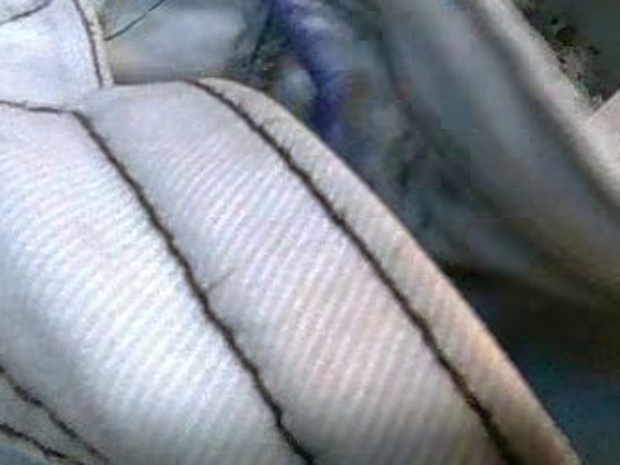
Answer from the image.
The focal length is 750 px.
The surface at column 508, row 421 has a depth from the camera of 57 millimetres.
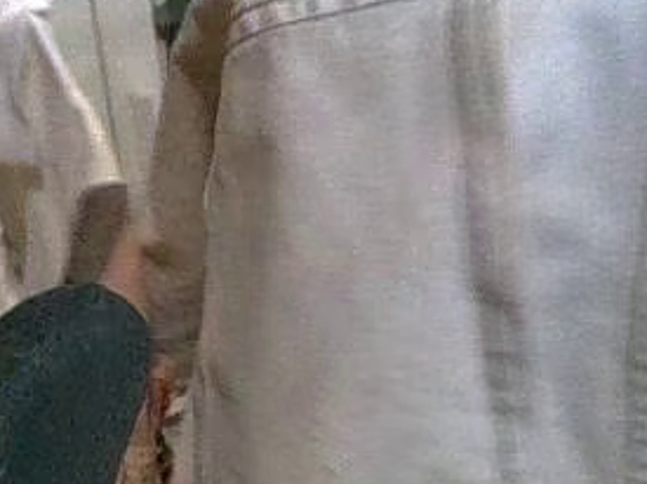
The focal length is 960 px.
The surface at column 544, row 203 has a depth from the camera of 247 millimetres.
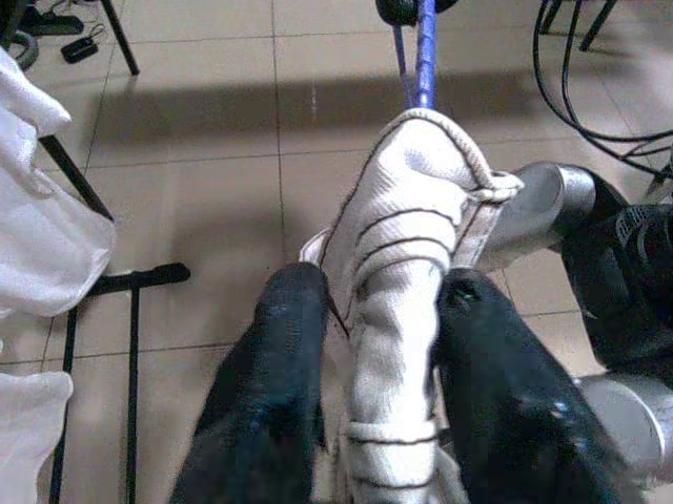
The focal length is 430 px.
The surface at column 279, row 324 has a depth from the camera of 68 millimetres.
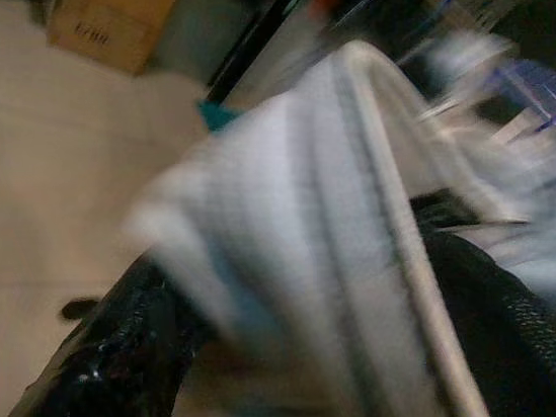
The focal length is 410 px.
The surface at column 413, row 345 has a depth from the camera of 61 millimetres.
